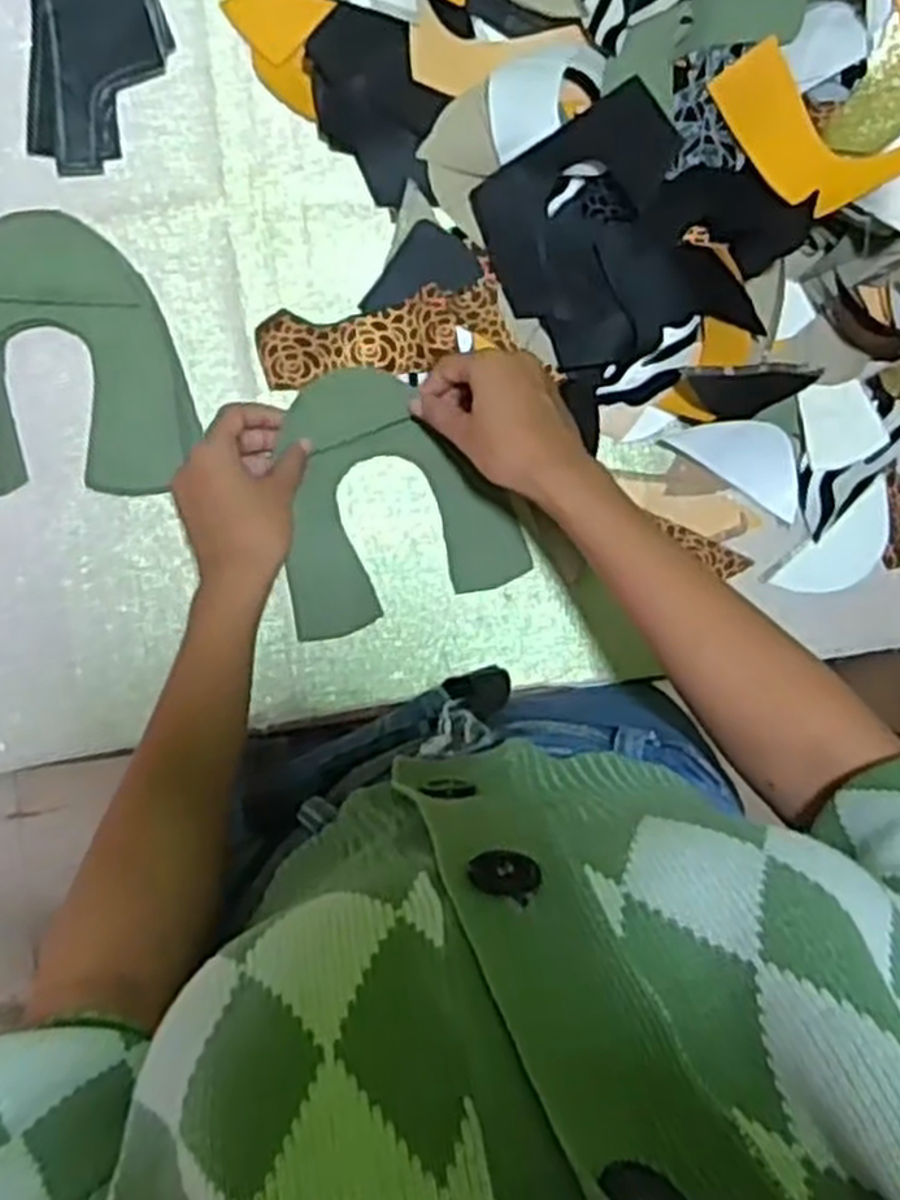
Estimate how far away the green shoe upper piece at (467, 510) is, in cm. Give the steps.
Edges: (350, 368), (350, 634)
True span ≈ 16.9 cm
Span in pixels = 634 − 368 = 266 px
Focal length ≈ 1020 px
Depth = focal length × true span / span in pixels = 1020 × 16.9 / 266 = 64.8 cm
